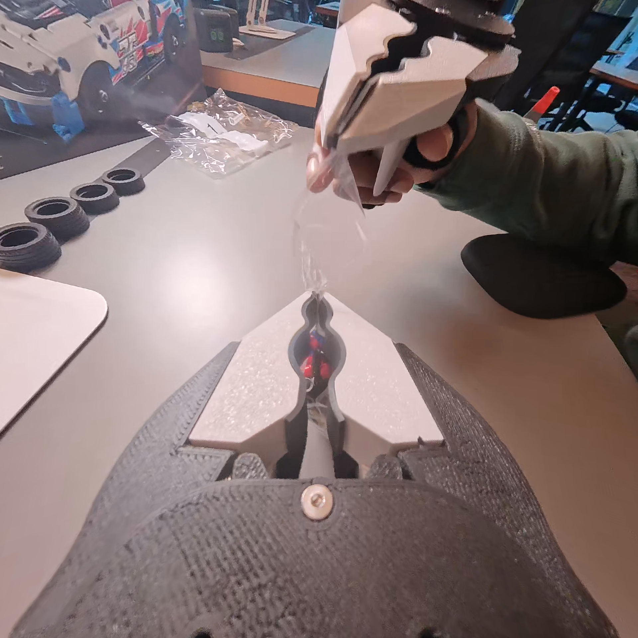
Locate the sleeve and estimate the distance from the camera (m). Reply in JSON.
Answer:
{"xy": [538, 165], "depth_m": 0.241}

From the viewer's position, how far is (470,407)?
2.89 inches

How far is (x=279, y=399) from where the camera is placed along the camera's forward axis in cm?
7.5

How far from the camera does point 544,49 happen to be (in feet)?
2.446

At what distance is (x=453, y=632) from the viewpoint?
37 millimetres

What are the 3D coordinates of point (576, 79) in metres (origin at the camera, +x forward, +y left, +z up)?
(2.377, -2.288, 2.126)

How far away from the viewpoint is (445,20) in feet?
0.429

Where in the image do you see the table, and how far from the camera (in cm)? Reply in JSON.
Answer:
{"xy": [207, 241], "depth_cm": 29.4}

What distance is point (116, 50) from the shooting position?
0.354 metres

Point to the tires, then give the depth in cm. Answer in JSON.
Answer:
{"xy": [55, 215], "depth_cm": 25.6}

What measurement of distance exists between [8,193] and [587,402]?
622 millimetres

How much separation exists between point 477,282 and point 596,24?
136.49 inches

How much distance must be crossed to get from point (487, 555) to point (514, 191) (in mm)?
308

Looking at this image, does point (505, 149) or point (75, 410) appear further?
point (505, 149)

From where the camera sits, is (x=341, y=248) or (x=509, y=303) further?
(x=509, y=303)

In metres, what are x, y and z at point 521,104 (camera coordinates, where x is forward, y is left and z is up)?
(2.474, -1.875, 1.982)

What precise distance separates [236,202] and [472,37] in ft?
0.935

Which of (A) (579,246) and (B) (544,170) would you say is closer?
(B) (544,170)

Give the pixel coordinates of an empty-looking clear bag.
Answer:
(221, 136)

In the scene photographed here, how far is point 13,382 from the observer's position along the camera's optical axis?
0.582 feet

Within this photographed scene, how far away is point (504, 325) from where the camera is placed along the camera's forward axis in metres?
0.270
